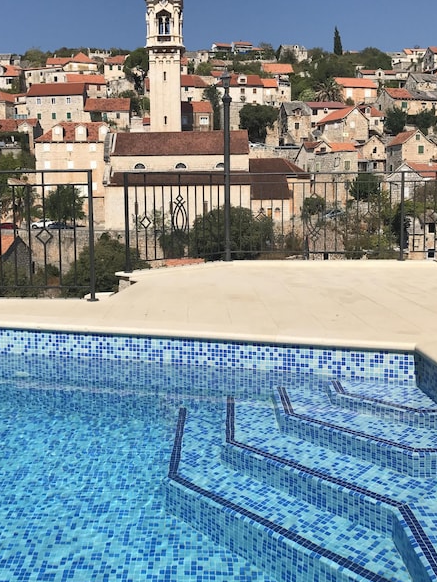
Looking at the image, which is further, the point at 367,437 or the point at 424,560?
the point at 367,437

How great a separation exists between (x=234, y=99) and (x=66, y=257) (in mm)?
46373

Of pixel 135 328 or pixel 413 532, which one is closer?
pixel 413 532

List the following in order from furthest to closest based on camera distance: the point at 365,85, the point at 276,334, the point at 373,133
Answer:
the point at 365,85, the point at 373,133, the point at 276,334

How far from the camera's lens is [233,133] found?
154 feet

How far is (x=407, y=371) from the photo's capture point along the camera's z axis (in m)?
3.77

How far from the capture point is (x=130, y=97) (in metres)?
69.1

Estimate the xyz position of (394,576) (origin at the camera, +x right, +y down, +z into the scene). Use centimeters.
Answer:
(59, 96, 204)

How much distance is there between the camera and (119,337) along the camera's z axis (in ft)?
14.0

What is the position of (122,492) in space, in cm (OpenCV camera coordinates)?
(-45, 94, 275)

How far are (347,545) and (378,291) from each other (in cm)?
357

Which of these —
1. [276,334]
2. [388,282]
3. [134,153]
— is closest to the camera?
[276,334]

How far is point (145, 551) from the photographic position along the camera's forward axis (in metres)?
2.33

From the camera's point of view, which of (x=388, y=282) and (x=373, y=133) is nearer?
(x=388, y=282)

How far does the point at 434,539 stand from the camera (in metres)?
2.12

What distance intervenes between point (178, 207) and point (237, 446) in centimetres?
441

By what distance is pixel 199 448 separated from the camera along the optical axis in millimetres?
3070

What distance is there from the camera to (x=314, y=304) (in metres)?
4.93

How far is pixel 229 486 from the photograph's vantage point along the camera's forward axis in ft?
8.73

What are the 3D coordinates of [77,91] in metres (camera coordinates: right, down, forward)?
(-14.99, -21.21, 59.71)

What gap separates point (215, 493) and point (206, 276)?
13.1 ft

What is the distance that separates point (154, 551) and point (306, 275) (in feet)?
14.7

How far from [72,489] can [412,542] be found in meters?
1.52
